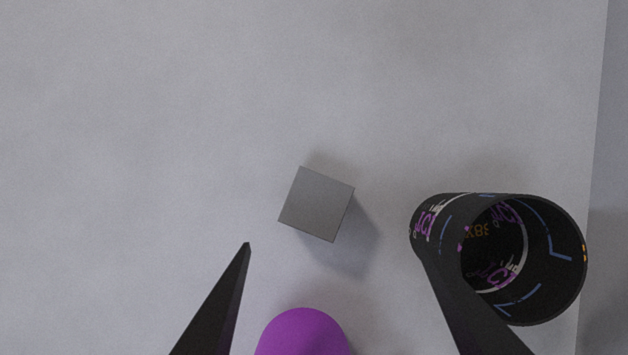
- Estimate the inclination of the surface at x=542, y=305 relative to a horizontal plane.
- 89 deg
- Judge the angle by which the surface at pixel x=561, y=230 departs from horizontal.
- 89 deg
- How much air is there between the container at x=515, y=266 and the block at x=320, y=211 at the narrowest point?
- 6 cm
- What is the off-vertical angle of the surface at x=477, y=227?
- 90 deg
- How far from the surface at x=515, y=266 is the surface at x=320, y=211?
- 15 cm
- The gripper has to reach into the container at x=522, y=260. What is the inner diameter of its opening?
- 7 cm
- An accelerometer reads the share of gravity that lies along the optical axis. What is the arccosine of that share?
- 1 deg
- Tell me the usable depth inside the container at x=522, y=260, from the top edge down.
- 8 cm
